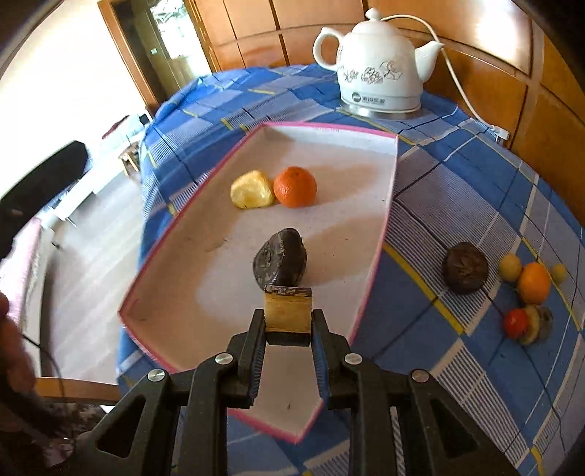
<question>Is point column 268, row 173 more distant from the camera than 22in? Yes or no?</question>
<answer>no</answer>
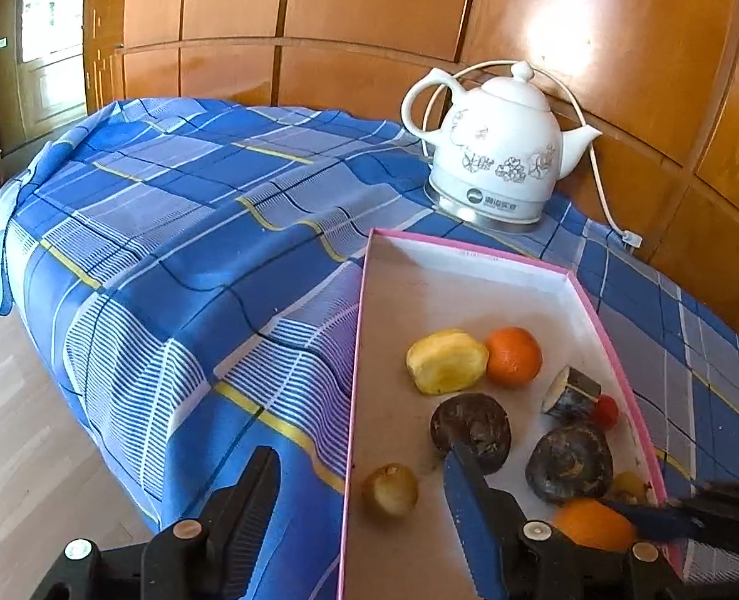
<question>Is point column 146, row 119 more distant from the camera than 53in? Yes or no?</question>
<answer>no</answer>
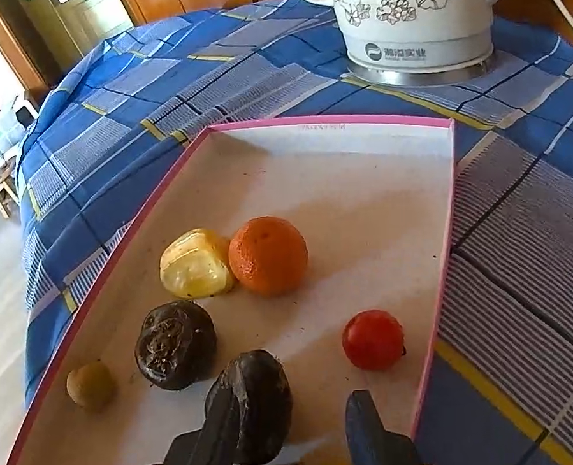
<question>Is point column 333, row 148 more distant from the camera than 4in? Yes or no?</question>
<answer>yes</answer>
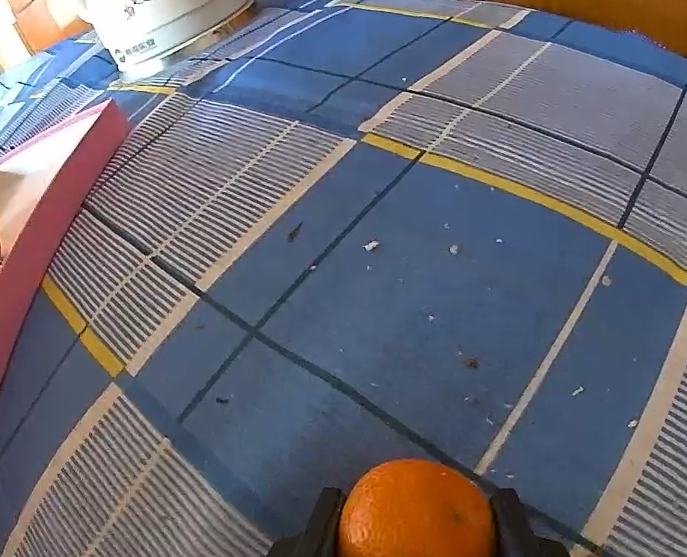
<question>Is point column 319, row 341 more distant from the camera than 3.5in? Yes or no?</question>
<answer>yes</answer>
